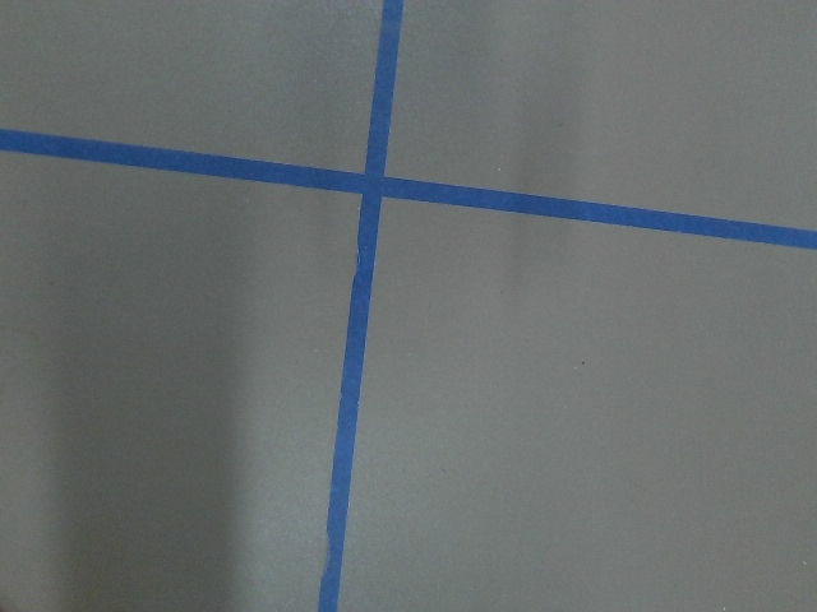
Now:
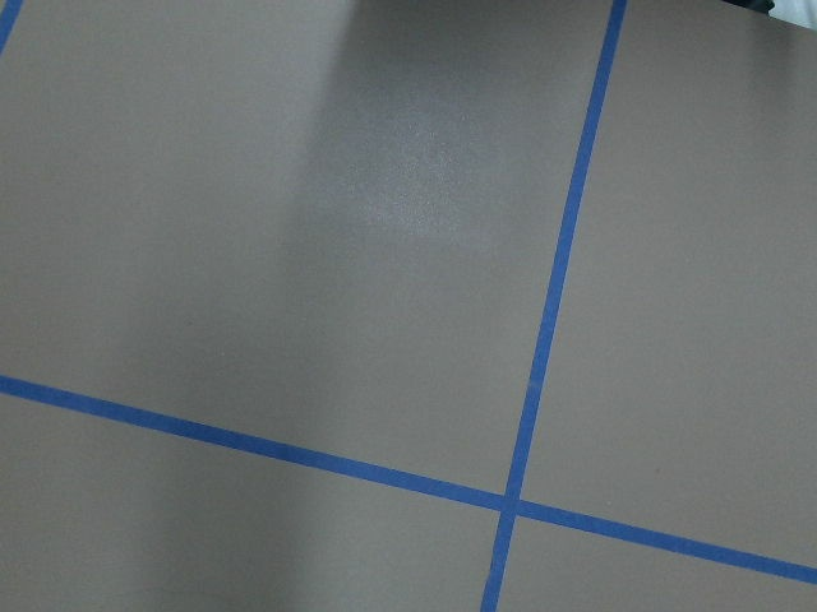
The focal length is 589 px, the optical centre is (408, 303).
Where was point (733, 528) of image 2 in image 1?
[660, 188]
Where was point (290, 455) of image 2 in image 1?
[78, 153]
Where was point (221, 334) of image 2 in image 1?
out of view
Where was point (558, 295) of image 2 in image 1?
out of view
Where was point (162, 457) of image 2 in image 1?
out of view
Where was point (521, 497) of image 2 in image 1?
[385, 175]
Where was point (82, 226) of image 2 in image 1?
out of view
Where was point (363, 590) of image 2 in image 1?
[203, 306]
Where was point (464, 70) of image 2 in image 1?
out of view
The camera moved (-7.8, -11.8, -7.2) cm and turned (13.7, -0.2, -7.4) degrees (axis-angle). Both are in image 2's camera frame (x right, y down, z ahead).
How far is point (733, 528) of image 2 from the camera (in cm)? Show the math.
Match in image 1: (660, 188)
Lens distortion: small
With the camera's turn undone = (660, 188) rotated by (-13.7, 0.2, 7.4) degrees = (663, 363)
Shift in y = 363 - 528 = -165 px
Pixels from centre = 363 - 303 = 60 px
Depth = (focal length * move down - pixels from centre * move ahead) / shift = (589 * (-11.8) - 60 * (-7.2)) / (-165) = (-6950.2 - (-432)) / (-165) = -6518.2 / (-165) = 39.5 cm
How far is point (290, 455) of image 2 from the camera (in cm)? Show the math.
Match in image 1: (78, 153)
Lens distortion: small
With the camera's turn undone = (78, 153) rotated by (-13.7, 0.2, 7.4) degrees = (106, 258)
Shift in y = 258 - 455 = -197 px
Pixels from centre = 258 - 303 = -45 px
Depth = (focal length * move down - pixels from centre * move ahead) / shift = (589 * (-11.8) - (-45) * (-7.2)) / (-197) = (-6950.2 - 324) / (-197) = -7274.2 / (-197) = 36.9 cm
